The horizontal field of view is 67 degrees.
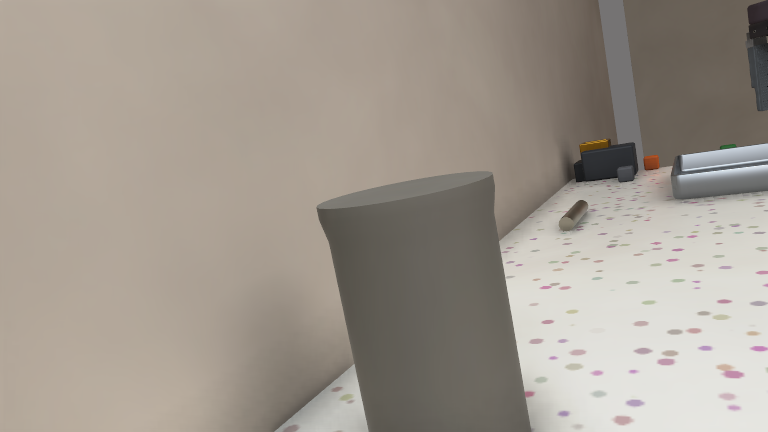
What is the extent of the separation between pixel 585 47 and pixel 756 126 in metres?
1.88

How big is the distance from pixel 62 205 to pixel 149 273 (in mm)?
45

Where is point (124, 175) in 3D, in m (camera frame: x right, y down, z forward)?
(-0.106, -0.017, 0.238)

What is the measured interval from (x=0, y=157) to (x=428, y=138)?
35.6cm

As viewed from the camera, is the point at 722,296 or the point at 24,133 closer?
the point at 24,133

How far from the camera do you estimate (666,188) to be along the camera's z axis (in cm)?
76.4

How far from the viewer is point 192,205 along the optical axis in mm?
268

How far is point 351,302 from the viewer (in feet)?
0.73

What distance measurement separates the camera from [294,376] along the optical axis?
12.52 inches

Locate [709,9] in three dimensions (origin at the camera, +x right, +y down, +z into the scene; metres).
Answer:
(1.503, -0.954, 2.686)

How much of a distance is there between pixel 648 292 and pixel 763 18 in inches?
25.73

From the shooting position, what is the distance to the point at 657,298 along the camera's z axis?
0.38 metres

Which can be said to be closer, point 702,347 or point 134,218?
point 134,218

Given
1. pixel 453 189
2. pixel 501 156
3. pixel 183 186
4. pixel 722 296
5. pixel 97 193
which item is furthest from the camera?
pixel 501 156

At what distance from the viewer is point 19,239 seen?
20.0cm

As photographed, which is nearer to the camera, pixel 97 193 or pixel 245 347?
pixel 97 193

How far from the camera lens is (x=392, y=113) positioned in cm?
45.2

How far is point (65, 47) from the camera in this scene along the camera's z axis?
0.22 m

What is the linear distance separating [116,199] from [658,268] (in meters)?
0.38

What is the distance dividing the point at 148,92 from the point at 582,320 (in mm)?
282

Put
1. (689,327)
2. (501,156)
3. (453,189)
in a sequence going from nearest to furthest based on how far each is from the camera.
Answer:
1. (453,189)
2. (689,327)
3. (501,156)

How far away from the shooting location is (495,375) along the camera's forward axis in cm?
21.7

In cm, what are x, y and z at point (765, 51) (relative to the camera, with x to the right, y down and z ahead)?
(56.7, -24.5, 86.5)
